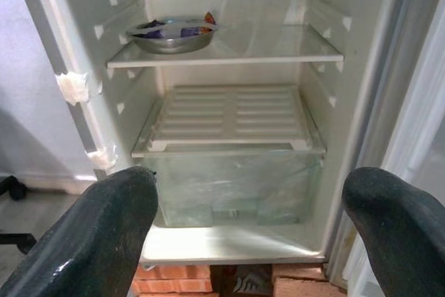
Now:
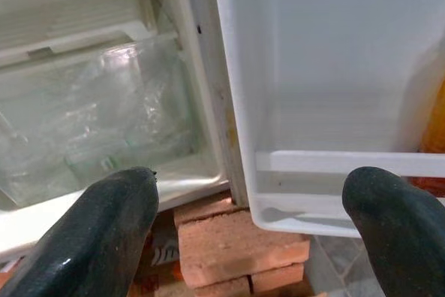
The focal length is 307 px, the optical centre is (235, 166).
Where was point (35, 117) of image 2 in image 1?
[206, 177]
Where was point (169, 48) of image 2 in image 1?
[316, 158]
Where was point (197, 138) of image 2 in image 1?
[306, 215]
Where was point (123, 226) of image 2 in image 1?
on the gripper
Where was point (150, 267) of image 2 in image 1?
[232, 292]
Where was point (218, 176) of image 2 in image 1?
[318, 252]
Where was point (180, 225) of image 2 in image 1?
[277, 278]
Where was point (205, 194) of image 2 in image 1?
[303, 261]
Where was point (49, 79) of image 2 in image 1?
[228, 159]
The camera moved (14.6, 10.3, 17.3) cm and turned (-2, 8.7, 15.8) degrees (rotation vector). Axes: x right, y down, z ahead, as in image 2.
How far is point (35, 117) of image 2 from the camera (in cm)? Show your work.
In image 1: (206, 177)
Lens distortion: small
With the camera's turn undone = (206, 177) rotated by (2, -8.7, -15.8) degrees = (161, 181)
Shift in x = 161 - 35 = 126 px
Pixels from centre = 161 - 235 = -74 px
Depth = (focal length · move right - pixels from centre · move ahead) / shift = (307 · 14.6 - (-74) · 17.3) / 126 = (4482.2 - (-1280.2)) / 126 = 5762.4 / 126 = 45.7 cm
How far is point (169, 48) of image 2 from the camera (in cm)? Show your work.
In image 1: (316, 158)
Lens distortion: small
With the camera's turn undone = (316, 158) rotated by (2, -8.7, -15.8) degrees = (262, 133)
Shift in x = 262 - 169 = 93 px
Pixels from centre = 262 - 235 = 27 px
Depth = (focal length · move right - pixels from centre · move ahead) / shift = (307 · 14.6 - 27 · 17.3) / 93 = (4482.2 - 467.1) / 93 = 4015.1 / 93 = 43.2 cm
